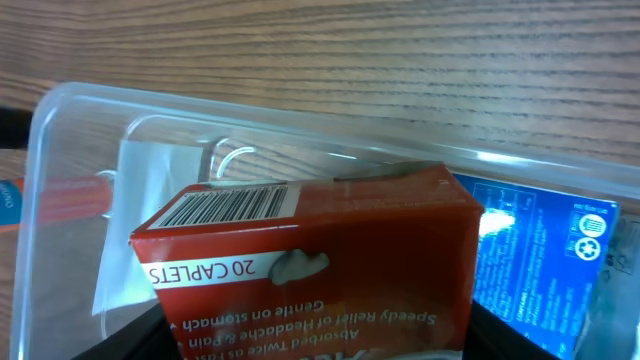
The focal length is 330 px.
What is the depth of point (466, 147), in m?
0.171
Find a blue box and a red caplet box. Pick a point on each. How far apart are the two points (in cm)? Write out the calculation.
Blue box: pixel (541, 249), depth ~ 13.1 cm
Red caplet box: pixel (311, 261), depth ~ 6.9 cm
Gap in the image plane ~ 9.3 cm
Depth gap = 13.1 - 6.9 = 6.2 cm
Total distance = sqrt(gap in the image plane**2 + depth gap**2) = sqrt(9.3**2 + 6.2**2) = 11.2 cm
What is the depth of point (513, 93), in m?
0.165
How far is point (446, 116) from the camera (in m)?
0.174
